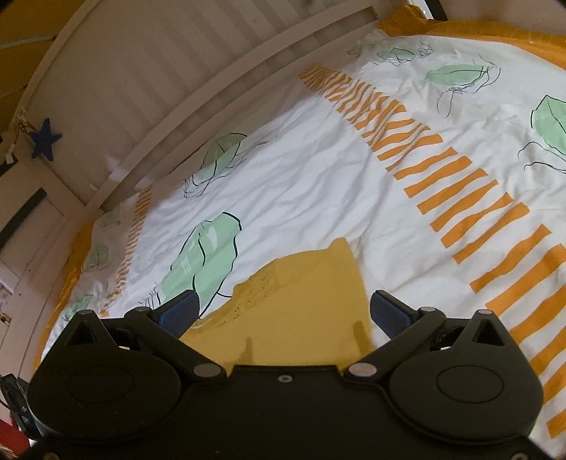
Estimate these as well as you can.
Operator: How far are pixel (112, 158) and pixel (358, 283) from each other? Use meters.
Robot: 1.323 m
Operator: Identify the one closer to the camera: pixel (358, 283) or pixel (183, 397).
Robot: Pixel (183, 397)
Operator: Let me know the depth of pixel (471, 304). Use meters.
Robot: 0.165 m
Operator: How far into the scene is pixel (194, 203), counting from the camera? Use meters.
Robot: 0.709 m
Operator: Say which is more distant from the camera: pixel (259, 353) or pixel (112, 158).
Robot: Pixel (112, 158)
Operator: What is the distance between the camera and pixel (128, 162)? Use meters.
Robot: 1.087 m
